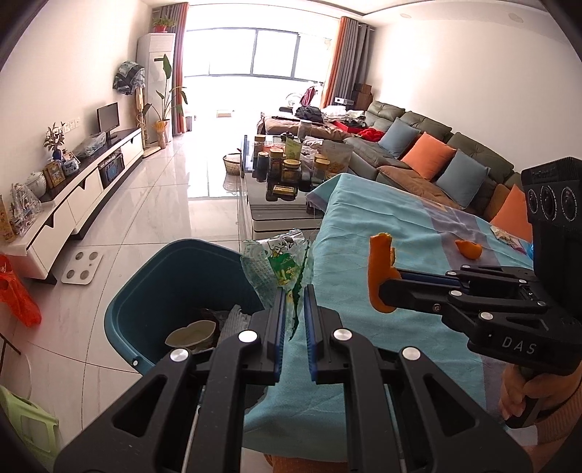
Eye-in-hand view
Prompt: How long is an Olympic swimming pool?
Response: 50 metres.

Prompt: Tell me which of the point at (153, 287) and the tablecloth at (382, 218) is more distant from the lens.
Response: That would be the tablecloth.

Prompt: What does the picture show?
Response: A black gripper is in a bright living room with a sofa, a cloth-covered table and a large dark round container.

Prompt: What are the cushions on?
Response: The sofa.

Prompt: How far is the point at (153, 287) located from point (389, 126)?
Response: Estimated: 2.75 m.

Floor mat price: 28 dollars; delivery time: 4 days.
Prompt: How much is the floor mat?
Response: The floor mat costs 28 dollars.

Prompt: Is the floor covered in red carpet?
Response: No, it has pale tiles.

